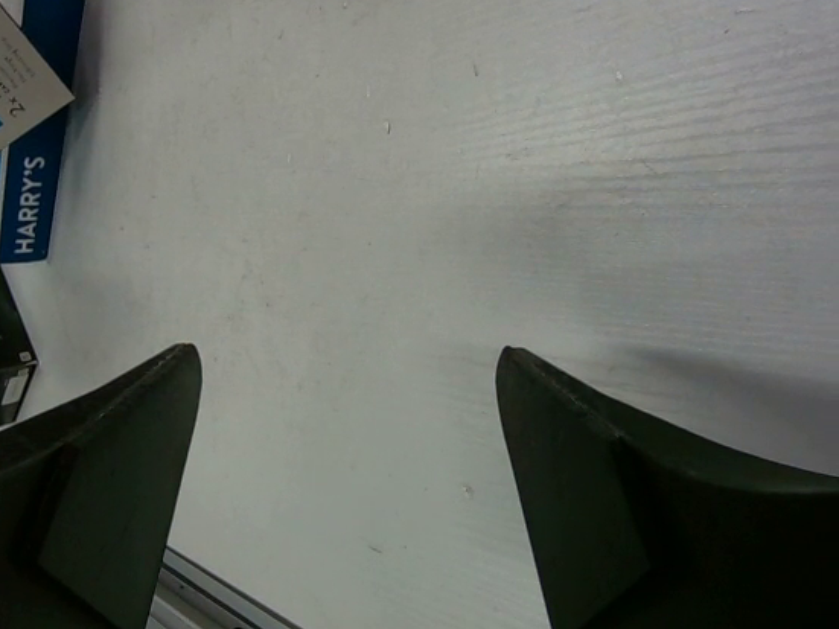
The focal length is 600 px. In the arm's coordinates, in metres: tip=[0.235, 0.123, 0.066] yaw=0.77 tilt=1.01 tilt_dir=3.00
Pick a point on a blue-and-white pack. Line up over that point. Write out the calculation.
Blue-and-white pack: at (8, 195)
Going straight down, the gripper lands at: (479, 311)
Error right in the image ≈ -0.335 m
Error up in the image ≈ 0.035 m
Image right, in the arm's axes = (cos(yaw), sin(yaw)) = (cos(0.77), sin(0.77)) = (0.718, 0.696)
Image up, in the arm's axes = (-sin(yaw), cos(yaw)) = (-0.696, 0.718)
Move = error right × image right + error up × image up = -0.335 × (0.718, 0.696) + 0.035 × (-0.696, 0.718) = (-0.265, -0.208) m
New position = tip + move = (0.235, 0.123) + (-0.265, -0.208) = (-0.030, -0.085) m
Length of the move = √((-0.265)² + (-0.208)²) = 0.337 m
Lined up before the move (within 0.02 m)? 0.337 ≥ 0.02, so no
